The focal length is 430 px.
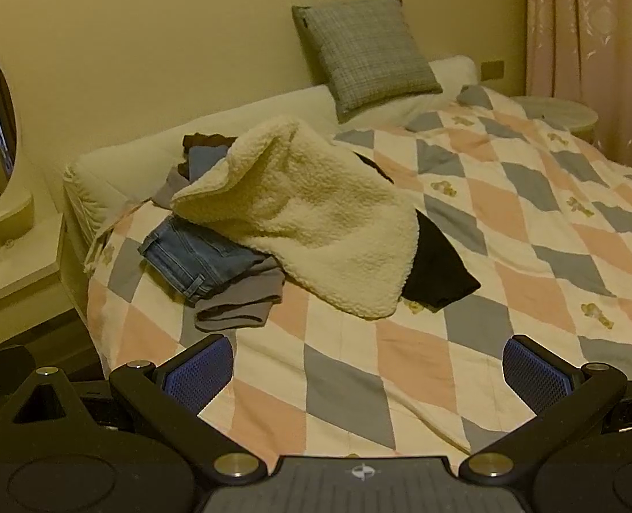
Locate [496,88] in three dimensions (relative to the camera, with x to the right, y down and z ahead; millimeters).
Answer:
(849, -811, 1814)

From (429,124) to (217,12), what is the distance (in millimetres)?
748

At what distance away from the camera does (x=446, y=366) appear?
0.627m

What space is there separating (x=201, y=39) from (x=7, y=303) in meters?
0.929

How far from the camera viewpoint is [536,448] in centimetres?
5.8

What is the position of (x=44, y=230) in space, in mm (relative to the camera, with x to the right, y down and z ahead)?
(-802, -67, 1077)

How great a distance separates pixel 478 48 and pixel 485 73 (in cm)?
13.1

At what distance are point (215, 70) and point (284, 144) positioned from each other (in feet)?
2.219

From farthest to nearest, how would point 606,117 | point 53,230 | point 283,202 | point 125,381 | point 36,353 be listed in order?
point 606,117 > point 36,353 > point 53,230 > point 283,202 > point 125,381

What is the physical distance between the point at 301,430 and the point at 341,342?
0.168 meters

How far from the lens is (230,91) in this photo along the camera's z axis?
128.2 cm

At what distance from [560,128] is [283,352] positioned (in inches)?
44.97

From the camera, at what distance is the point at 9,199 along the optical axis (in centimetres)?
103.5

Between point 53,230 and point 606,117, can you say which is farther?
point 606,117

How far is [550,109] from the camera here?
1.572 m

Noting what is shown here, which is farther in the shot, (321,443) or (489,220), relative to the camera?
(489,220)

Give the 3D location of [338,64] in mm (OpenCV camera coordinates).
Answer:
(60, -593, 1235)

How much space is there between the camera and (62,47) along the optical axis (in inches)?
38.07

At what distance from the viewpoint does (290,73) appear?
1349 mm

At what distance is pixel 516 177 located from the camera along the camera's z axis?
38.36 inches

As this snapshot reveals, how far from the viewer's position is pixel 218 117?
3.946 ft

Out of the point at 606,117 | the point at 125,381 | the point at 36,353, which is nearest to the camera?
the point at 125,381

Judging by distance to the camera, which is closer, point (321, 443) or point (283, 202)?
point (321, 443)
